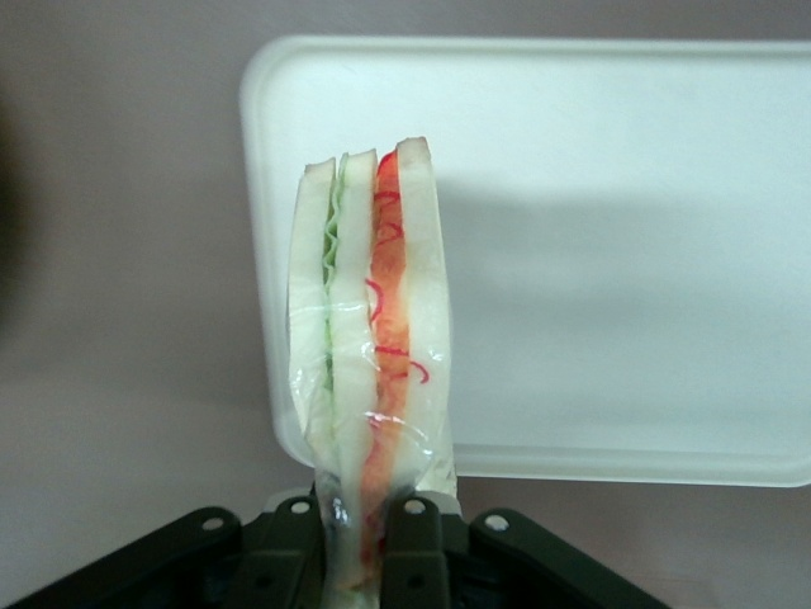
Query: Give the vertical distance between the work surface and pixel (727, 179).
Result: 0 millimeters
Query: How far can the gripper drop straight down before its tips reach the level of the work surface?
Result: 149 millimeters
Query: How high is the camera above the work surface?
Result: 280 millimeters
